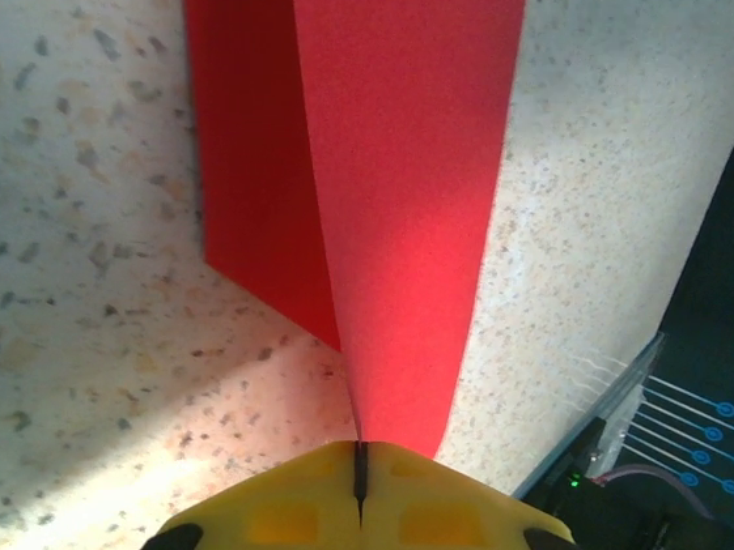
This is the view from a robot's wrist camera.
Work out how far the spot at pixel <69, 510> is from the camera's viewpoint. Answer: The camera is 8.6cm from the spot at pixel <69, 510>.
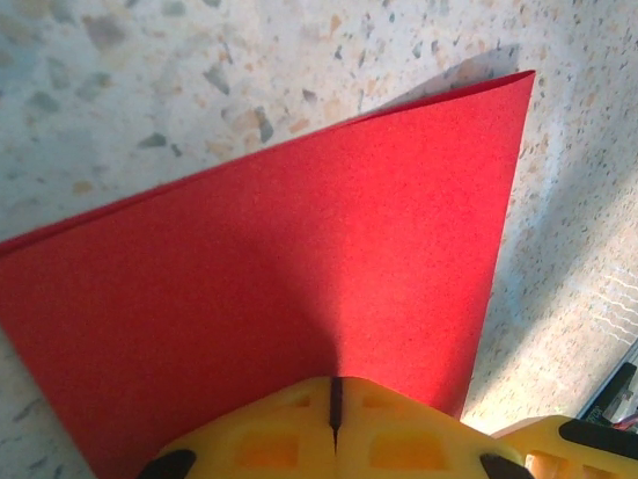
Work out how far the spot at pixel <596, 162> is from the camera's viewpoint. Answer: The camera is 14.8cm from the spot at pixel <596, 162>.
